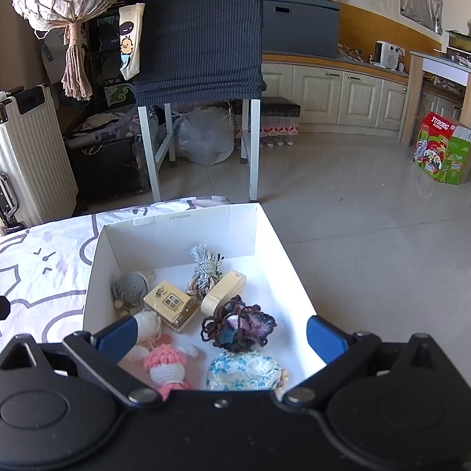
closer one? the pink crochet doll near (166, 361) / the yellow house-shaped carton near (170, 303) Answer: That would be the pink crochet doll.
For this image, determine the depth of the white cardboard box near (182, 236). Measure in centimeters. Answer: Looks like 45.1 cm.
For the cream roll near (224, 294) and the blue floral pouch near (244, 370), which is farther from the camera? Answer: My answer is the cream roll.
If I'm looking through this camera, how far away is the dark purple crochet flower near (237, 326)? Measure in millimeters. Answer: 341 mm, roughly.
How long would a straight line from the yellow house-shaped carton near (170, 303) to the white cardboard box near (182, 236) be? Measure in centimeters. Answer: The distance is about 11.9 cm.
